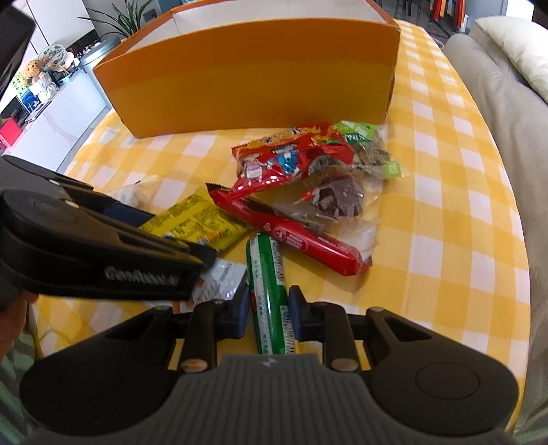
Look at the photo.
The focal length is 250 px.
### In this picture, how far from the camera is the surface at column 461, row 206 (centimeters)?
18 cm.

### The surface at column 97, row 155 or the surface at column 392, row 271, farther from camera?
The surface at column 97, row 155.

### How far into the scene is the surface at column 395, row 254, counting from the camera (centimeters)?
17 cm.

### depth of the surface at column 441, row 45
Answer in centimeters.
63 cm.

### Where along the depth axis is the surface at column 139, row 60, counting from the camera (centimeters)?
18 cm.

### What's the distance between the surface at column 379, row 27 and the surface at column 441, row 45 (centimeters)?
96 cm.

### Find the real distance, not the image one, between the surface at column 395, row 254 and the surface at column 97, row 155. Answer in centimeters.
36 cm.

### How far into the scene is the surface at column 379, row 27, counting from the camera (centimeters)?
13 cm.

